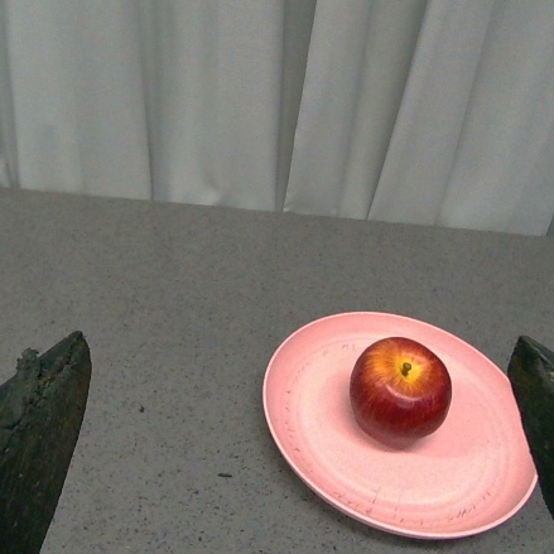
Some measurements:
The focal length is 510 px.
how wide would u say the apple seen at x=399, y=389 is
In metres, please. A rough figure will do. Leave out the unit. 0.08
Please estimate how far the apple seen at x=399, y=389 lies from the plate seen at x=465, y=478. In metres, please. A rough figure will do. Leave out the unit. 0.09
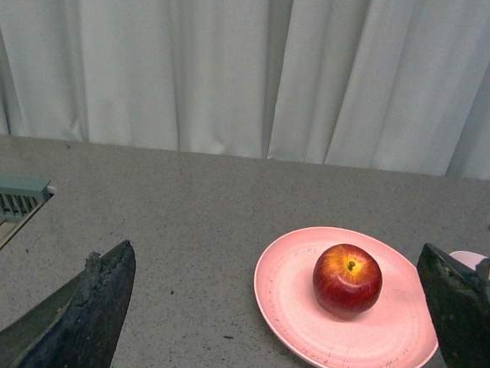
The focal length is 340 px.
Please estimate how far the apple seen at x=348, y=277 lies from the plate seen at x=389, y=341. In metres, please. A rough figure will do. Leave out the unit. 0.09
